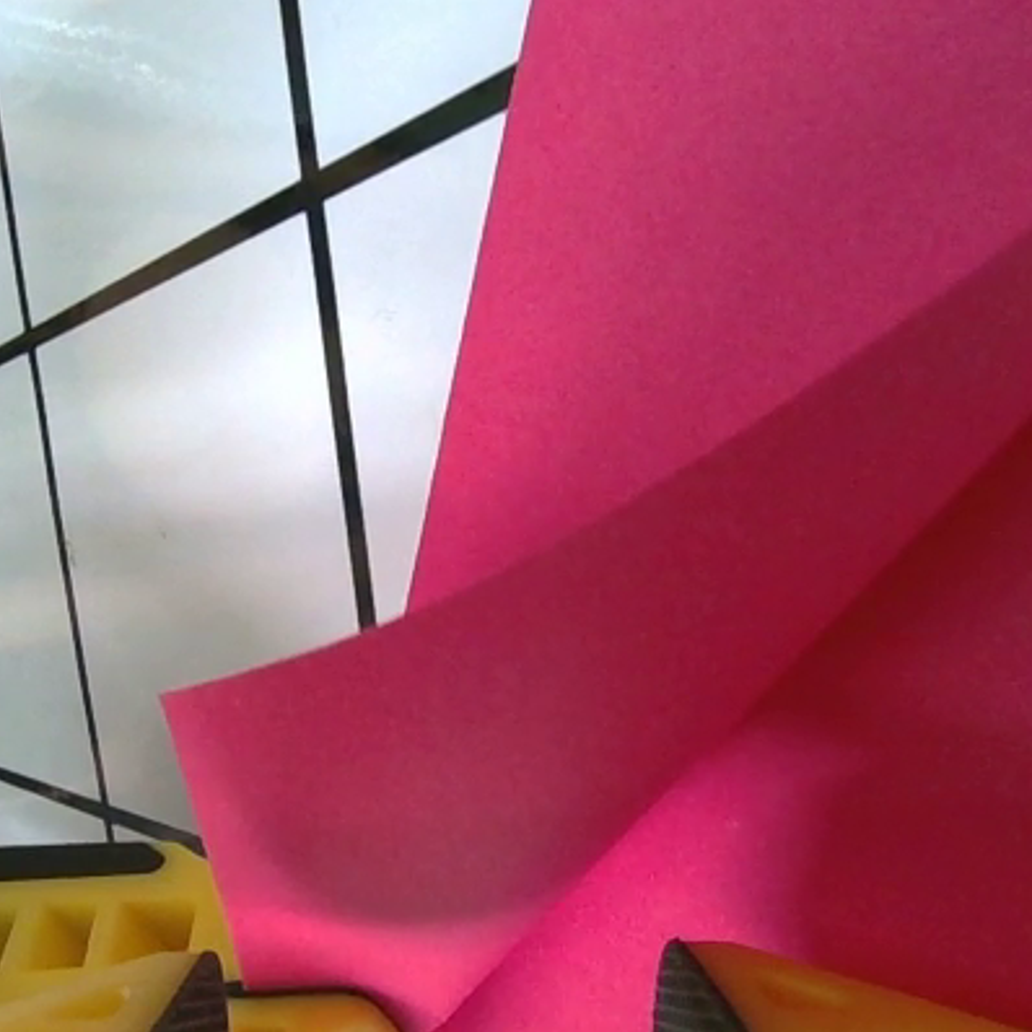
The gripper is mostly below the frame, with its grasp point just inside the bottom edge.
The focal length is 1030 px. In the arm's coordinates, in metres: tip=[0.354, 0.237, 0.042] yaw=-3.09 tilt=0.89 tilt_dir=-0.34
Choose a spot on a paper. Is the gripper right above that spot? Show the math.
Paper: pixel (786, 662)
Spot straight below the gripper: (627, 911)
Offset right in the image ≈ 0.020 m
Offset up in the image ≈ 0.030 m
Image right, in the arm's axes = (cos(yaw), sin(yaw)) = (cos(-3.09), sin(-3.09)) = (-0.999, -0.052)
Image up, in the arm's axes = (-sin(yaw), cos(yaw)) = (0.052, -0.999)
Move = offset right × image right + offset up × image up = 0.020 × (-0.999, -0.052) + 0.030 × (0.052, -0.999) = (-0.018, -0.031) m
Goal = tip + move = (0.354, 0.237) + (-0.018, -0.031) = (0.336, 0.206) m
Distance to move = √((-0.018)² + (-0.031)²) = 0.036 m
Lined up (within 0.02 m)? 0.036 ≥ 0.02, so no
